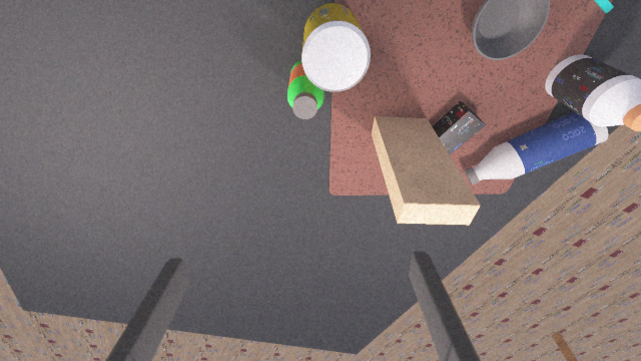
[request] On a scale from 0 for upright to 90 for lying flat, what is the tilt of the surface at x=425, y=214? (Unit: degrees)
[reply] 90°
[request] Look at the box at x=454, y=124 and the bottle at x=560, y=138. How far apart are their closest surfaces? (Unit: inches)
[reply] 2 inches
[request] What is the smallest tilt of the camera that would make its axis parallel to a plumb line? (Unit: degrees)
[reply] 40°
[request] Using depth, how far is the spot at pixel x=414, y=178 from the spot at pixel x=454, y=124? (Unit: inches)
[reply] 6 inches
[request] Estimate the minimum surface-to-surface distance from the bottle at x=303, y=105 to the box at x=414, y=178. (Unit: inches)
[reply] 4 inches
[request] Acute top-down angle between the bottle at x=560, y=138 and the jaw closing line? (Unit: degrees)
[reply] 32°
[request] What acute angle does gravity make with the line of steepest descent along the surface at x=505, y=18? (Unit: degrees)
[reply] 90°
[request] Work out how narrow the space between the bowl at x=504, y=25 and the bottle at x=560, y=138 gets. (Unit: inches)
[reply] 6 inches
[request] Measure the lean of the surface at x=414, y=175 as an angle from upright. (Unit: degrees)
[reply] 0°
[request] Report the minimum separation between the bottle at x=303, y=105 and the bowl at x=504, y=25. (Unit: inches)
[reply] 8 inches
